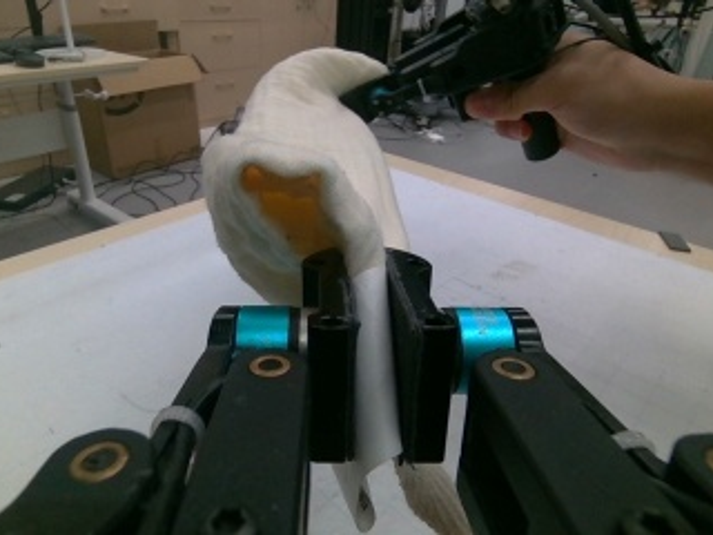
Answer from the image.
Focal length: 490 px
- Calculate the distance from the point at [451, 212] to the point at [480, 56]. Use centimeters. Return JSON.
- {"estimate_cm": 28.6}
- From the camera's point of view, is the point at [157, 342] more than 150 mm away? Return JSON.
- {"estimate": true}
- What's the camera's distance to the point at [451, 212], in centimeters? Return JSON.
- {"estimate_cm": 57.0}
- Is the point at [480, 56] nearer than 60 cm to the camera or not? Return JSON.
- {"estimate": true}
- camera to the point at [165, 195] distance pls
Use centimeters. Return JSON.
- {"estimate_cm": 217.7}
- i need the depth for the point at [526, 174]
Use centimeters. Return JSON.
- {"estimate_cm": 273.4}
